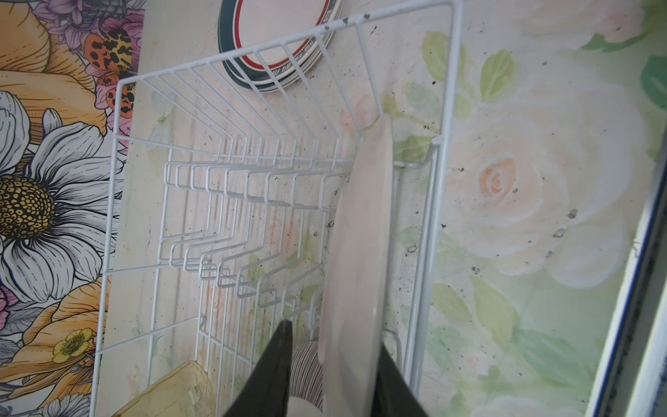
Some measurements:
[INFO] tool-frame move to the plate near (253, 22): Left by 8.3 cm / up by 14.2 cm / forward by 29.0 cm
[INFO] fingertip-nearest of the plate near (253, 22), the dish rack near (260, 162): The dish rack
